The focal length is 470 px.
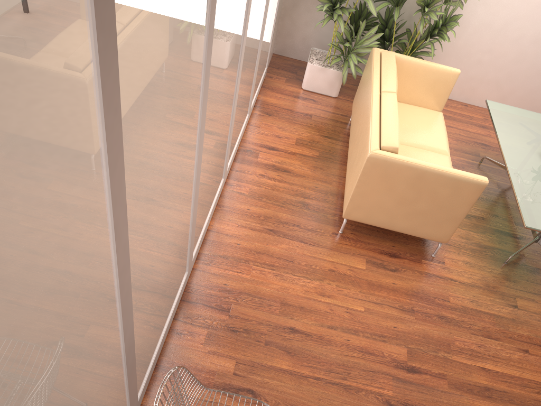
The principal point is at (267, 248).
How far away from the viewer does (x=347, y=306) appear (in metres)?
3.29

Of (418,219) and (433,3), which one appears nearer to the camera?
(418,219)

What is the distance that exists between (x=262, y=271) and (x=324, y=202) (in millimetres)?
997

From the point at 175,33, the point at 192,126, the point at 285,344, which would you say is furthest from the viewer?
the point at 285,344

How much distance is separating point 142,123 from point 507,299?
10.7 feet

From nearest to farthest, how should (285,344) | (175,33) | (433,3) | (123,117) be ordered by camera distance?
(123,117)
(175,33)
(285,344)
(433,3)

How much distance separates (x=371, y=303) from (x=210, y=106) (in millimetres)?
1798

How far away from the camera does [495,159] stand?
16.4 feet

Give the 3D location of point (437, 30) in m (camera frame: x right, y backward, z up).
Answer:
(1.67, -4.57, 2.13)

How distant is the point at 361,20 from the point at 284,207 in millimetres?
2430

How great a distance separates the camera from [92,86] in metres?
1.00

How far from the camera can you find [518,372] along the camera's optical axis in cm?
318

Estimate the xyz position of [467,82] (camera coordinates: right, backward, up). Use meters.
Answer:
(2.39, -5.57, 1.98)

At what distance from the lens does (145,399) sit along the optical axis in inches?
102

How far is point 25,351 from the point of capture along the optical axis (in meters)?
1.00

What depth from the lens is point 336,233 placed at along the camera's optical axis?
377 cm

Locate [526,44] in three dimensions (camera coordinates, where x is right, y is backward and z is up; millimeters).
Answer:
(2882, -5168, 2255)

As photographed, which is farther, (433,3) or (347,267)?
(433,3)

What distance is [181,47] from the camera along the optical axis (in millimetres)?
1613

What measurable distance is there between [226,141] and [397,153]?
1.23 metres

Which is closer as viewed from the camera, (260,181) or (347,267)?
(347,267)

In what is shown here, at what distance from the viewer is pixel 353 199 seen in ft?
11.5

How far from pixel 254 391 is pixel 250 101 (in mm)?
2767
